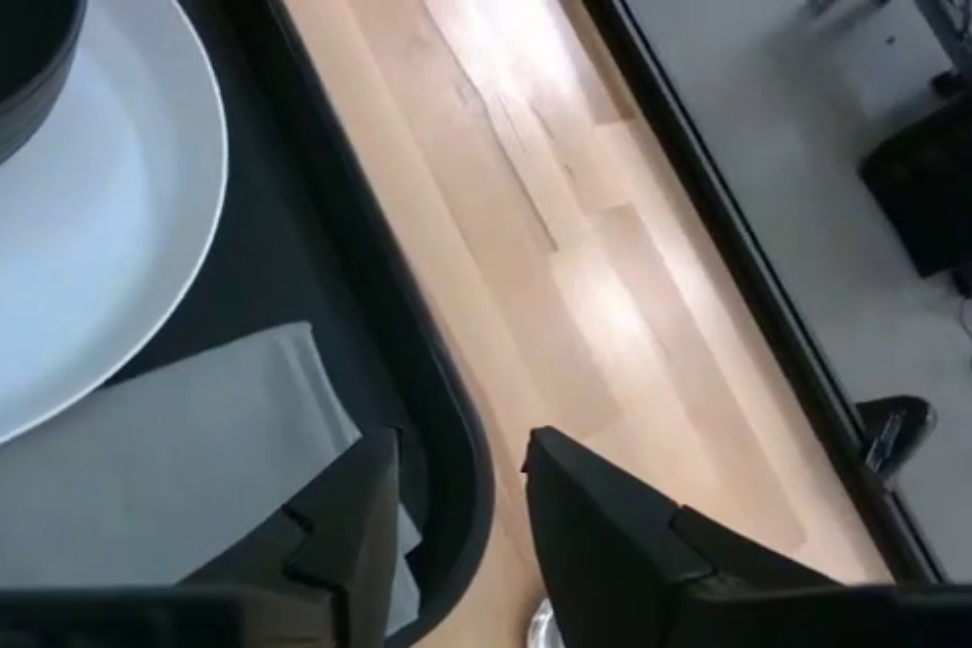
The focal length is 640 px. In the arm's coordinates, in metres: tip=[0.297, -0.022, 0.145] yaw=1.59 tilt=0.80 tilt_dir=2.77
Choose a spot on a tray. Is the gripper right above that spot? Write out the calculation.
Tray: at (449, 463)
Going straight down, the gripper lands at: (295, 536)
Error right in the picture: about 0.065 m
Error up in the picture: about 0.033 m
Picture right, in the arm's axes = (cos(yaw), sin(yaw)) = (cos(1.59), sin(1.59)) = (-0.019, 1.000)
Picture up, in the arm's axes = (-sin(yaw), cos(yaw)) = (-1.000, -0.019)
Move = error right * picture right + error up * picture up = 0.065 * (-0.019, 1.000) + 0.033 * (-1.000, -0.019) = (-0.034, 0.064) m
Target = tip + move = (0.297, -0.022) + (-0.034, 0.064) = (0.263, 0.042) m
Length of the move = sqrt((-0.034)^2 + 0.064^2) = 0.072 m
Lined up (within 0.02 m)? 0.072 >= 0.02, so no
